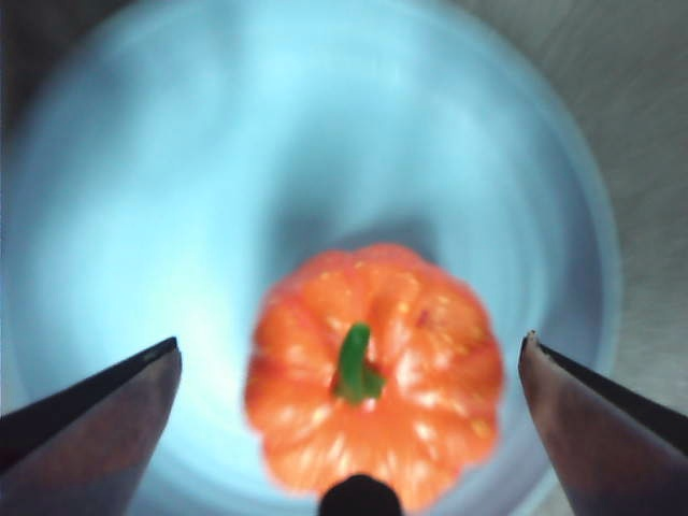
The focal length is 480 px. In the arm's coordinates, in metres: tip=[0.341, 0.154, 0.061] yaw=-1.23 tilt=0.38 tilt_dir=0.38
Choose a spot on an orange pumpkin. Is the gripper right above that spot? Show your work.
Orange pumpkin: at (395, 407)
Spot straight below the gripper: (352, 350)
Error right in the image ≈ 0.012 m
Error up in the image ≈ -0.015 m
Image right, in the arm's axes = (cos(yaw), sin(yaw)) = (cos(-1.23), sin(-1.23)) = (0.334, -0.942)
Image up, in the arm's axes = (-sin(yaw), cos(yaw)) = (0.942, 0.334)
Move = error right × image right + error up × image up = 0.012 × (0.334, -0.942) + (-0.015) × (0.942, 0.334) = (-0.010, -0.016) m
New position = tip + move = (0.341, 0.154) + (-0.010, -0.016) = (0.331, 0.138) m
Length of the move = √((-0.010)² + (-0.016)²) = 0.019 m
Lined up (within 0.02 m)? 0.019 < 0.02, so yes
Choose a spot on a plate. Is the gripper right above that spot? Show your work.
Plate: at (218, 142)
Spot straight below the gripper: (352, 350)
Error right in the image ≈ -0.050 m
Error up in the image ≈ 0.068 m
Image right, in the arm's axes = (cos(yaw), sin(yaw)) = (cos(-1.23), sin(-1.23)) = (0.334, -0.942)
Image up, in the arm's axes = (-sin(yaw), cos(yaw)) = (0.942, 0.334)
Move = error right × image right + error up × image up = -0.050 × (0.334, -0.942) + 0.068 × (0.942, 0.334) = (0.047, 0.070) m
New position = tip + move = (0.341, 0.154) + (0.047, 0.070) = (0.388, 0.224) m
Length of the move = √(0.047² + 0.070²) = 0.084 m
Lined up (within 0.02 m)? 0.084 ≥ 0.02, so no
